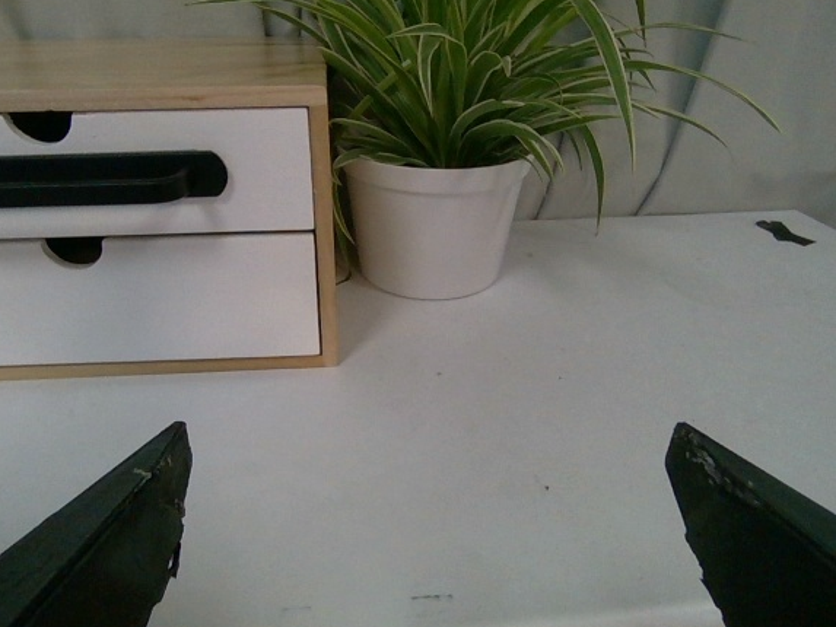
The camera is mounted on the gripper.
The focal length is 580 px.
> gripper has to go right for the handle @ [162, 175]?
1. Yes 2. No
2. No
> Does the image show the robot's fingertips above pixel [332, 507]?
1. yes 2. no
1. yes
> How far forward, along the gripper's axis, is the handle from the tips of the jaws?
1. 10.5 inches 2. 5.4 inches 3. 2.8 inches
1. 10.5 inches
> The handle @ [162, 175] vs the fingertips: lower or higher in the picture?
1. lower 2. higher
2. higher
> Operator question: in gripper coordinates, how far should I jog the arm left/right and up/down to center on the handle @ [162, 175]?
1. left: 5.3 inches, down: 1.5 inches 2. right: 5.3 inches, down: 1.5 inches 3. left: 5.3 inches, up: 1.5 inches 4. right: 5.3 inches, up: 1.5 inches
1. left: 5.3 inches, down: 1.5 inches
